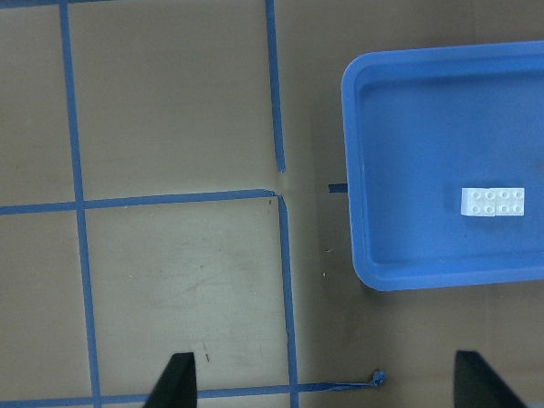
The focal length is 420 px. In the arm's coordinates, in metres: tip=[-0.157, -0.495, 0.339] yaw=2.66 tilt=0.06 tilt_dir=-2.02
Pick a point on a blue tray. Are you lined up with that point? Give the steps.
Blue tray: pixel (444, 120)
Where the gripper would land: (305, 238)
Gap right in the image ~ 0.165 m
Gap up in the image ~ 0.138 m
Image right, in the arm's axes = (cos(yaw), sin(yaw)) = (cos(2.66), sin(2.66)) = (-0.886, 0.463)
Image up, in the arm's axes = (-sin(yaw), cos(yaw)) = (-0.463, -0.886)
Move = gap right * image right + gap up * image up = 0.165 * (-0.886, 0.463) + 0.138 * (-0.463, -0.886) = (-0.210, -0.046) m
Target = tip + move = (-0.157, -0.495) + (-0.210, -0.046) = (-0.367, -0.541) m
Distance to move = sqrt((-0.210)**2 + (-0.046)**2) = 0.215 m
Lined up (within 0.02 m)? 0.215 >= 0.02, so no
